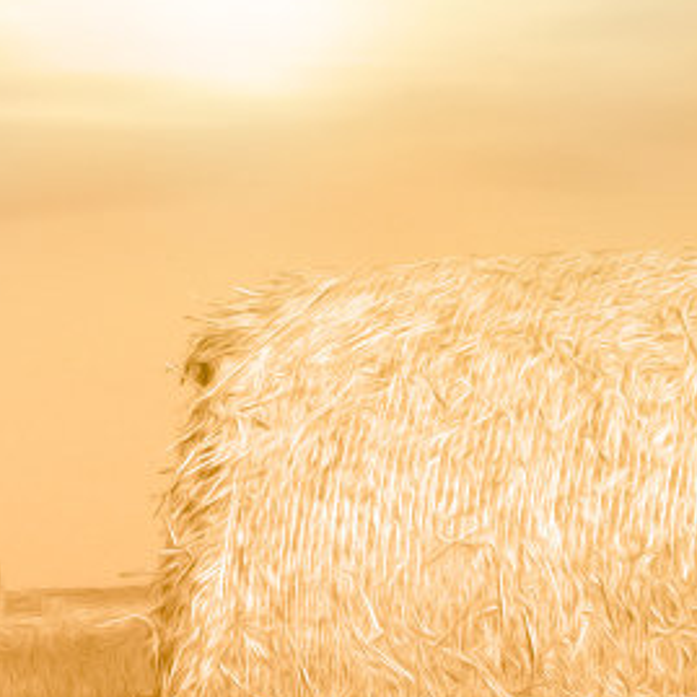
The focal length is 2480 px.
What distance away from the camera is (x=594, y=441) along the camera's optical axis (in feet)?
20.4

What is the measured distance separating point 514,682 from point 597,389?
0.78m

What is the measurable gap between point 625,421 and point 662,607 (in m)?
0.49

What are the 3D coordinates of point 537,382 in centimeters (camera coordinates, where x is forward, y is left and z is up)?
(635, -48, -9)

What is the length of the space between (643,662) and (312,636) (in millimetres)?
854

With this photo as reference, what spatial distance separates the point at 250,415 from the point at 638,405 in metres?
1.09

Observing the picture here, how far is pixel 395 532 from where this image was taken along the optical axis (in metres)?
6.28

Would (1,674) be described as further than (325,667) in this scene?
Yes

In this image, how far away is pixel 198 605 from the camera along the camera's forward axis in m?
6.50

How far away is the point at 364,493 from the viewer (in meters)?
6.36

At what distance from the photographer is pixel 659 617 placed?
603 cm

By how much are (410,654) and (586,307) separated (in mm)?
1043

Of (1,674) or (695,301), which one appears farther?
(1,674)

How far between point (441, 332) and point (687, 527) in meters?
0.91

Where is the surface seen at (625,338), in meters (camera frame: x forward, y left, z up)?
(6.37, -0.71, 0.03)

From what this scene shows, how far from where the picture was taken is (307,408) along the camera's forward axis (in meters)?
6.57

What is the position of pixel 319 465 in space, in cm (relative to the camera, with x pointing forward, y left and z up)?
(646, 7, -30)

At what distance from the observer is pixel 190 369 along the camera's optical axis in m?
7.02

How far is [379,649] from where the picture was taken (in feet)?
20.3

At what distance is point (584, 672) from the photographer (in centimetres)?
603

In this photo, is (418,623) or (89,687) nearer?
(418,623)
